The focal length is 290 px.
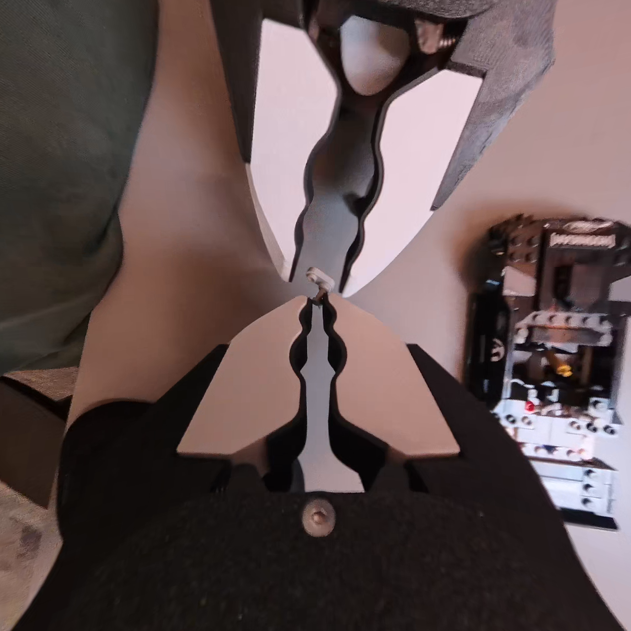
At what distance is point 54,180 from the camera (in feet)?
0.53

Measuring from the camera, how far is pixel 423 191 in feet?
0.35

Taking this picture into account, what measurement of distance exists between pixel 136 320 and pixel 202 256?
0.07 meters

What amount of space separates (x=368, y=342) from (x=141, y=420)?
0.07 meters

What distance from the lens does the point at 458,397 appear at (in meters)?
0.08

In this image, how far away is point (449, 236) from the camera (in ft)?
0.59

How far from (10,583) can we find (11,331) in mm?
1812

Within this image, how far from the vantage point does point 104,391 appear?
22.4cm

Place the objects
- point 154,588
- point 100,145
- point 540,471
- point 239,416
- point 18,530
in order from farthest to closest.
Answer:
point 18,530, point 100,145, point 540,471, point 239,416, point 154,588

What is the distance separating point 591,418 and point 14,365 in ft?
1.23

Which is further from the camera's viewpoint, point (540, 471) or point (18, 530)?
point (18, 530)

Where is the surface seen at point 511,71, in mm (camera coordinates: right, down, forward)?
(59, -73, 85)

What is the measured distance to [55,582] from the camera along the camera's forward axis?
0.150 feet

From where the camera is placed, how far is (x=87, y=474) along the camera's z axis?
20.6 cm

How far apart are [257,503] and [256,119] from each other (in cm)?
11.4

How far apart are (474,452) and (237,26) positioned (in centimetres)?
13.4

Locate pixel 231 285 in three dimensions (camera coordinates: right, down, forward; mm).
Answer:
(-59, -22, 204)

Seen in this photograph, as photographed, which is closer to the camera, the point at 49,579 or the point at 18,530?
the point at 49,579

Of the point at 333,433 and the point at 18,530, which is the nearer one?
the point at 333,433

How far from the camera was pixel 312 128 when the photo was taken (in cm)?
10.0

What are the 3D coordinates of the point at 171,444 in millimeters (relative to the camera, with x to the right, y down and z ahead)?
(-33, 29, 66)

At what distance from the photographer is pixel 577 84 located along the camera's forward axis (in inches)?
6.44

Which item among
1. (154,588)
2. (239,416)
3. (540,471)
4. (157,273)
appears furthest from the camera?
(157,273)
